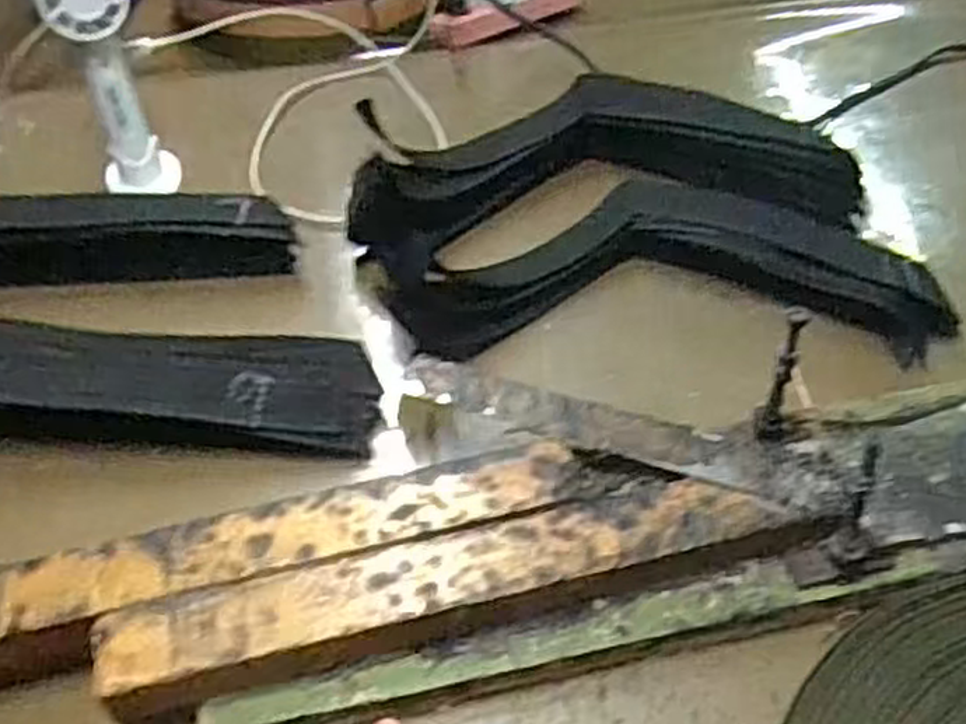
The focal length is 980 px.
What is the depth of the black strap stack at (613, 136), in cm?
63.6
